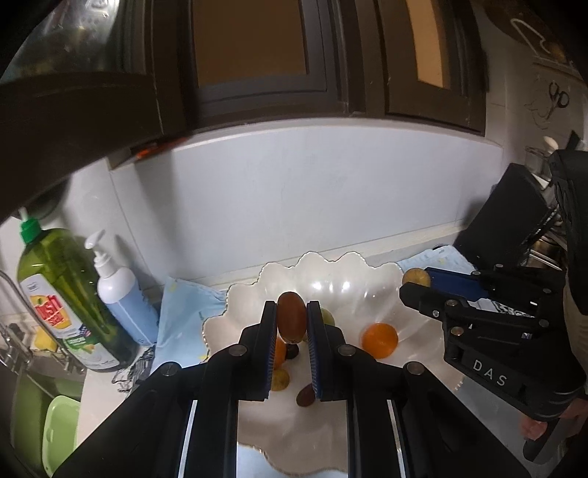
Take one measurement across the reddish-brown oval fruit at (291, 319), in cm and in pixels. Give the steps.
True span ≈ 2.9 cm
Edges: (290, 291), (292, 343)
Apparent span = √((292 - 290)² + (343 - 291)²) = 52 px
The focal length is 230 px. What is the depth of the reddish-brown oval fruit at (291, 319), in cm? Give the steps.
Depth = focal length × true span / apparent span = 230 × 2.9 / 52 = 12.8 cm
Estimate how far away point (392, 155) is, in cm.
28.8
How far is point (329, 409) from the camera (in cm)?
19.8
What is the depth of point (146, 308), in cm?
26.0
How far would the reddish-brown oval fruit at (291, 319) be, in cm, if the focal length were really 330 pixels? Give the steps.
Depth = focal length × true span / apparent span = 330 × 2.9 / 52 = 18.4 cm
